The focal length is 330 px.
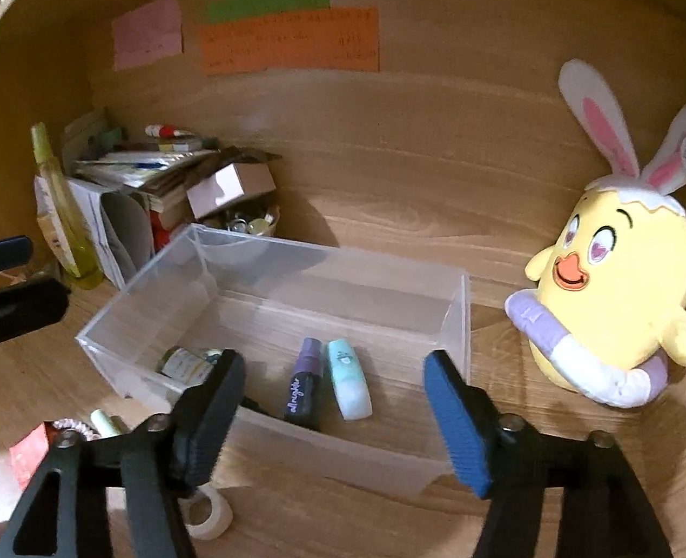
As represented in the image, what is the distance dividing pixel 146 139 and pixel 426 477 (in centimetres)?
51.9

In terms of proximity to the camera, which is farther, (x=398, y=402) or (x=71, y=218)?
(x=71, y=218)

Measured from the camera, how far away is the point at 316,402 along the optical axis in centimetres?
22.2

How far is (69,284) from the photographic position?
346 millimetres

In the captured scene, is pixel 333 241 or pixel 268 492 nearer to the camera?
pixel 268 492

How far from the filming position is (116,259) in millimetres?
302

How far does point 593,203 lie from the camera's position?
200 millimetres

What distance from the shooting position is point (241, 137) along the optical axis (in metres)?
0.360

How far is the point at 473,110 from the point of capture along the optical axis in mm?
265

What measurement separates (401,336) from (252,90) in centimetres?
30.4

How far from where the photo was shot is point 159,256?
26.3cm

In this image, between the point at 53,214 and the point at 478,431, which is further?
the point at 53,214

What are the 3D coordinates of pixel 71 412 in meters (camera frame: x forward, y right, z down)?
(0.211, -0.246, 0.124)

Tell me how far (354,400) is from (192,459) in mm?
177

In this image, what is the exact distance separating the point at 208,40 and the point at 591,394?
493mm

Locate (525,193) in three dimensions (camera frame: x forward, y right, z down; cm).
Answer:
(29.3, 18.4, -8.5)

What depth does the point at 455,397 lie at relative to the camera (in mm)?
89

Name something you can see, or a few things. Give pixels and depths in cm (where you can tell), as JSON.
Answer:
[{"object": "small dark bottle", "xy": [185, 364], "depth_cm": 21.5}, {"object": "purple tube", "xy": [304, 383], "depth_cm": 22.8}, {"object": "tall yellow-green bottle", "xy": [63, 218], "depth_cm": 28.6}, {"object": "clear plastic box", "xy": [457, 304]}, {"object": "white tape roll", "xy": [209, 512]}, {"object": "mint tube", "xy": [349, 380], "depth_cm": 24.3}]
